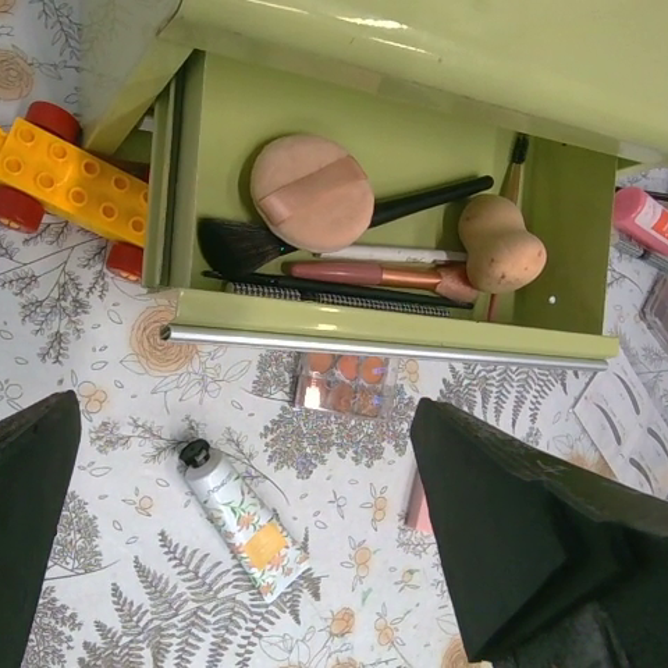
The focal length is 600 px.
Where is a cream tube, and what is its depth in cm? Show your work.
Position in the image: (274, 560)
Opposite edges: (219, 531), (259, 500)
Apparent size = sqrt((259 - 219)^2 + (531 - 500)^2) = 51 px
True size: about 2.8 cm
Distance = focal length * true size / apparent size = 600 * 2.8 / 51 = 32.9 cm
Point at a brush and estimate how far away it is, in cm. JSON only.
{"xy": [241, 244], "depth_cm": 26.1}
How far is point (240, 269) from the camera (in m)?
0.263
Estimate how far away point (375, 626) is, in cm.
40.1
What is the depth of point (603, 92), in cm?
23.5
